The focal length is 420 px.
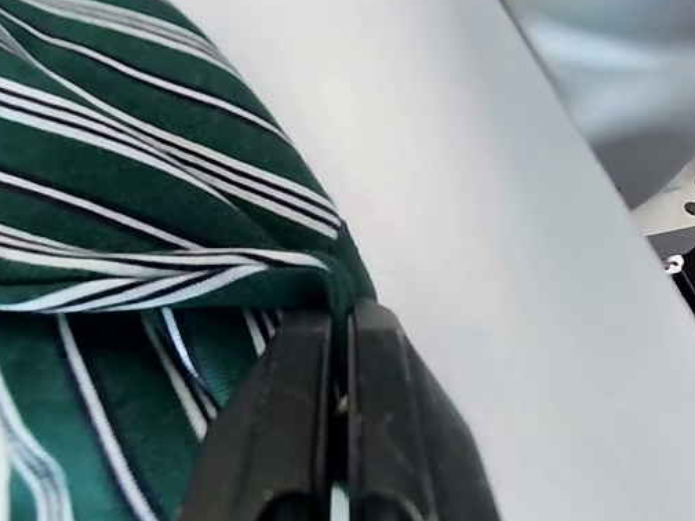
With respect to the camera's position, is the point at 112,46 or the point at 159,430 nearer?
the point at 159,430

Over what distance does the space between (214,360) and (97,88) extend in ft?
0.314

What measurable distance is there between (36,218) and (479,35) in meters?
0.169

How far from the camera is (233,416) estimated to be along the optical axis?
5.9 centimetres

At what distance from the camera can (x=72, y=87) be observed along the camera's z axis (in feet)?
0.409

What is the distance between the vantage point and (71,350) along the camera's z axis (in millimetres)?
93

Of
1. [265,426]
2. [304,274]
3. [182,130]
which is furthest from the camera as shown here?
[182,130]

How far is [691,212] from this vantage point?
27.4cm

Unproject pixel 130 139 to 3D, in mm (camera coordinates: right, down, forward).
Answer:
(-61, -34, 114)

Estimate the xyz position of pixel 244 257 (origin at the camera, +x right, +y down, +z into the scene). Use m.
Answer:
(-0.022, -0.001, 0.090)

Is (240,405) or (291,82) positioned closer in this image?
(240,405)

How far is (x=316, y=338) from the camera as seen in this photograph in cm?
7.1

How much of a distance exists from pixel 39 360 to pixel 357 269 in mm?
80

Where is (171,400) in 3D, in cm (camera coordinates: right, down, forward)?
(-3.9, 3.1, 9.1)

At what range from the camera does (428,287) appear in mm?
119

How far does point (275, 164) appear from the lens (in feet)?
0.383

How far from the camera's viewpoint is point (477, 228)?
131 mm

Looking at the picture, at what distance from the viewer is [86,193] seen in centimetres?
10.3

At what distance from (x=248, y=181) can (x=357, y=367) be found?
0.217 feet

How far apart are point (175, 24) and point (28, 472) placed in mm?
142

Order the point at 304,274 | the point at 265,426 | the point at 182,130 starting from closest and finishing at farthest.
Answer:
the point at 265,426 → the point at 304,274 → the point at 182,130

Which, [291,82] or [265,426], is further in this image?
[291,82]
